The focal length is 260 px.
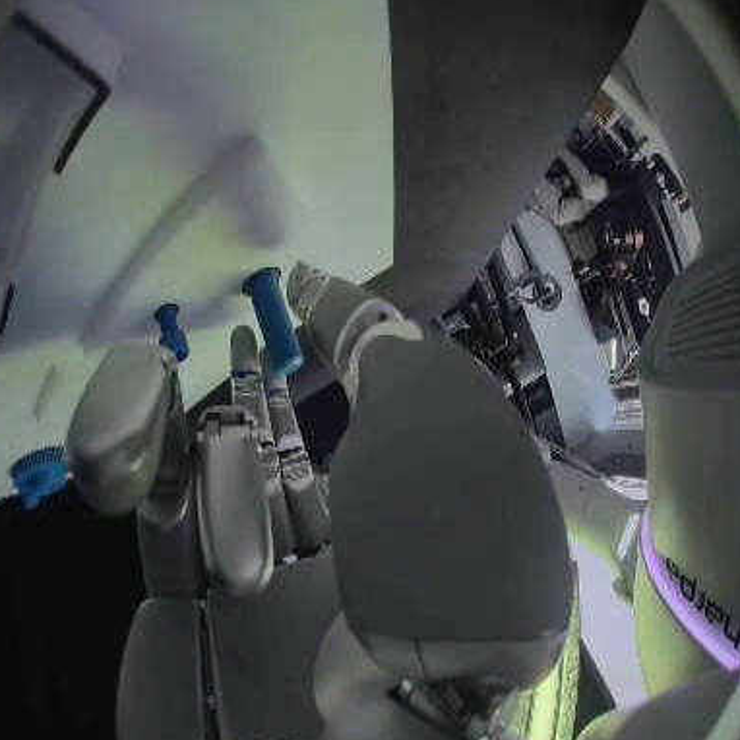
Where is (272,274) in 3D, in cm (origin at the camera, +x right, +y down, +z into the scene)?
(-4.8, -3.9, 12.3)

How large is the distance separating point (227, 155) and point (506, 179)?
21.7 cm

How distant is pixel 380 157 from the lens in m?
0.110

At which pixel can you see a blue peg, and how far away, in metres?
(272, 318), 0.118 metres

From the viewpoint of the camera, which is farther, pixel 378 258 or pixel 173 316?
pixel 378 258

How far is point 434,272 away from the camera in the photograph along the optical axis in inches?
12.73

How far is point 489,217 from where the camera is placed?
9.70 inches

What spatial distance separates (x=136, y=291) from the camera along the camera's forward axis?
77 millimetres

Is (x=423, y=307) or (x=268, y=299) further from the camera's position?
(x=423, y=307)

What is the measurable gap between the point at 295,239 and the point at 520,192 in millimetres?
231

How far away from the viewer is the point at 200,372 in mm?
184

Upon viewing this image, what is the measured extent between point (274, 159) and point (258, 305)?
5.7 cm

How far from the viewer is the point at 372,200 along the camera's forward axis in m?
0.135

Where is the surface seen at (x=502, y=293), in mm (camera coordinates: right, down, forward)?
(319, -150, 585)

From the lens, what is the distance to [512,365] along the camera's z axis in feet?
1.902

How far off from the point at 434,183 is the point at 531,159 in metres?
0.104

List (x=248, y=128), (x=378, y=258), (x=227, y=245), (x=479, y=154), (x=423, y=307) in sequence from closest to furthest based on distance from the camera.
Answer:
(x=248, y=128)
(x=227, y=245)
(x=479, y=154)
(x=378, y=258)
(x=423, y=307)

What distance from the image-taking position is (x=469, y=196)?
7.51 inches
